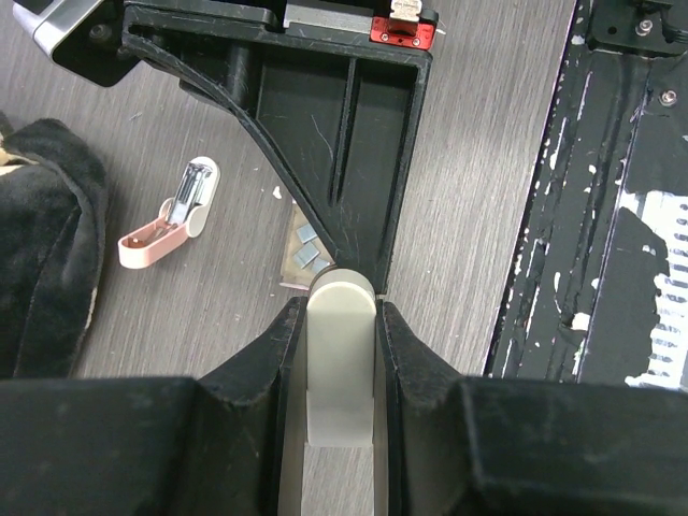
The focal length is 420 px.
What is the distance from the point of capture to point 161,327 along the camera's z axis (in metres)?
0.35

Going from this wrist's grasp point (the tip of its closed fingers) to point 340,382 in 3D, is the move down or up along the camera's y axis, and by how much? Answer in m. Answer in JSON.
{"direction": "down", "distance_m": 0.022}

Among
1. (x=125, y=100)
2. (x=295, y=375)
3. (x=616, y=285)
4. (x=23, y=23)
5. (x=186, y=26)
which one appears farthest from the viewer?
(x=125, y=100)

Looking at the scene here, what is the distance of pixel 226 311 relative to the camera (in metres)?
0.34

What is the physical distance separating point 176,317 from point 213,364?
5.0cm

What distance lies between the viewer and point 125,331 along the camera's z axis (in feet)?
1.15

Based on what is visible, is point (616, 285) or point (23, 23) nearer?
point (23, 23)

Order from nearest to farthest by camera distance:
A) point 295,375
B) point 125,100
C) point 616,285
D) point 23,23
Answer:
1. point 295,375
2. point 23,23
3. point 616,285
4. point 125,100

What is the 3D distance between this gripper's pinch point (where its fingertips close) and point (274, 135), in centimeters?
6.5

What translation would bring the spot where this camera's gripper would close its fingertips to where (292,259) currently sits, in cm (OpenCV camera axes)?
(-3.8, -1.7, 18.7)

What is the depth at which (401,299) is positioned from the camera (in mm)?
325

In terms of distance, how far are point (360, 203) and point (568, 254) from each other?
9.03 inches

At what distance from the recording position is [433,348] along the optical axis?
1.049ft

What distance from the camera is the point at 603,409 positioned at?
34mm

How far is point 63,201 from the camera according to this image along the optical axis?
0.970ft

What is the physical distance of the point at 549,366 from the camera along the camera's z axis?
307 mm

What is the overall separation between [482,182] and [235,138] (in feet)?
0.67

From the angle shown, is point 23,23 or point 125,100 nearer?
point 23,23

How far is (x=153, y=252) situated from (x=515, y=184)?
10.68 inches

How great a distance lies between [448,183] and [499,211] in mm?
44

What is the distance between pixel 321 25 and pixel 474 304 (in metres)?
0.24

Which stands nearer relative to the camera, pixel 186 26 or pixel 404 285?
pixel 186 26

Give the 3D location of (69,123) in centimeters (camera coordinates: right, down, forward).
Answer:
(-24.5, -12.2, 37.2)

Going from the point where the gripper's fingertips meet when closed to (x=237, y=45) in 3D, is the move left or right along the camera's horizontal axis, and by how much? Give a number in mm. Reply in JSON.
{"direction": "left", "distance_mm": 33}

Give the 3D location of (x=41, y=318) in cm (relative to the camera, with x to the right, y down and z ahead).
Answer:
(-22.4, 4.4, 30.8)

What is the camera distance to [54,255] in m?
0.31

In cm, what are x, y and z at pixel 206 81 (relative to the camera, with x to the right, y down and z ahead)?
(-4.6, -6.0, 14.0)
